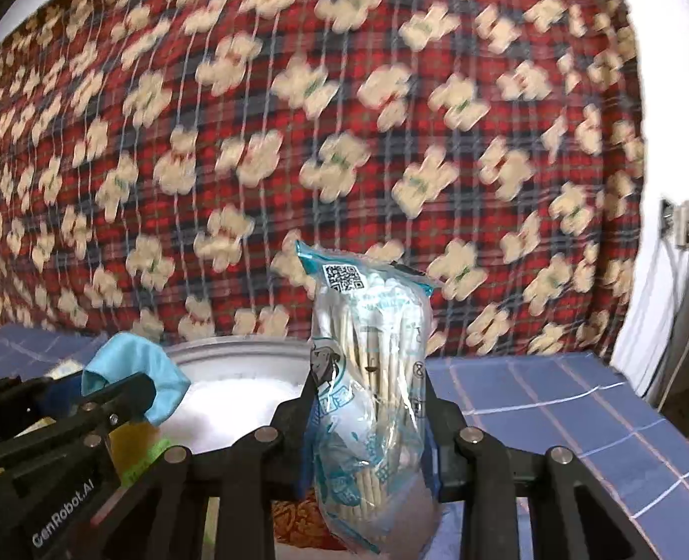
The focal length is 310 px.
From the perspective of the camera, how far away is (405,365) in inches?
4.05

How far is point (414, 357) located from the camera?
0.343 feet

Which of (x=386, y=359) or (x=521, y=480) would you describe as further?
(x=386, y=359)

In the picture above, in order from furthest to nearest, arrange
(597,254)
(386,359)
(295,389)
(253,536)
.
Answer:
(597,254)
(295,389)
(386,359)
(253,536)

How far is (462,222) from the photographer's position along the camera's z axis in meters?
0.347

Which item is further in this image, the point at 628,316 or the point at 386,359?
the point at 628,316

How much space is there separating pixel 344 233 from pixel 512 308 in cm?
24.9

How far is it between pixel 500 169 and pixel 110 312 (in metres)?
0.567

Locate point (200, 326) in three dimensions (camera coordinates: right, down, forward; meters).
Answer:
(-0.192, 0.060, 0.374)

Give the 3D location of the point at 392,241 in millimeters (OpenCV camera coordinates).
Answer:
(56, -46, 356)

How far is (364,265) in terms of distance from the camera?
115mm

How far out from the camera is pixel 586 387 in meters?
0.294

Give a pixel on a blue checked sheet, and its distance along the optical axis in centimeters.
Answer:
(587, 427), 22.5 centimeters

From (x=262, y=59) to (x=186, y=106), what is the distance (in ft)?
0.330

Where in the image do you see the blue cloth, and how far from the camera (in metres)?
[135, 354], 0.128 metres

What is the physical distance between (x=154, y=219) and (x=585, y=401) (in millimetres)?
576

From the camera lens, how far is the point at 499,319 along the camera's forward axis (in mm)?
379

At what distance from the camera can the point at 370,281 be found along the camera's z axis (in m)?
0.110

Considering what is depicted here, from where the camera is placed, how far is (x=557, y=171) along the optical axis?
0.329 m
